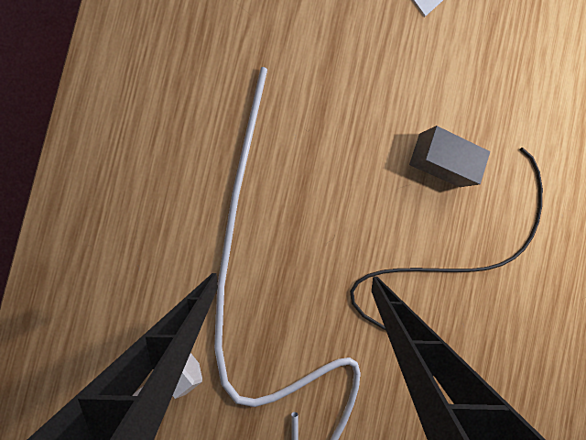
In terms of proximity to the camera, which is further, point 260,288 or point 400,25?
point 400,25

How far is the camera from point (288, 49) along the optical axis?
0.26 m

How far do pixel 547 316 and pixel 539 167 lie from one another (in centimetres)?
17.6

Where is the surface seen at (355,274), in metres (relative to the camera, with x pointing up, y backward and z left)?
(-0.055, -0.275, -0.063)

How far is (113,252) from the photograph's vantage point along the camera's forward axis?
231 mm

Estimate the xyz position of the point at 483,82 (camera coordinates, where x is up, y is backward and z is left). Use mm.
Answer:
(153, -304, -212)

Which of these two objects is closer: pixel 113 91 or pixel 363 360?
pixel 113 91

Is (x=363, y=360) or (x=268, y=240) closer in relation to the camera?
(x=268, y=240)

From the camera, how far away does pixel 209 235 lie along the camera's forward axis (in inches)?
9.72

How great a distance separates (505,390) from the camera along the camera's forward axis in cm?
31.3

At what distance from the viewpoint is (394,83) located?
0.28 meters

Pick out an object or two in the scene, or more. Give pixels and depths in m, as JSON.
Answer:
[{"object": "block", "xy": [450, 157], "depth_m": 0.266}]

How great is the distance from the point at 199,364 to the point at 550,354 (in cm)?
40.0

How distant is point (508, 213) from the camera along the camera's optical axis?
0.31m

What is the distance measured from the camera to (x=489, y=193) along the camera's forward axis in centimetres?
30.7

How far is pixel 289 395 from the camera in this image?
263 millimetres

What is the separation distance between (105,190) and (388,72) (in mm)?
289

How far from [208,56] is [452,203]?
0.28 metres
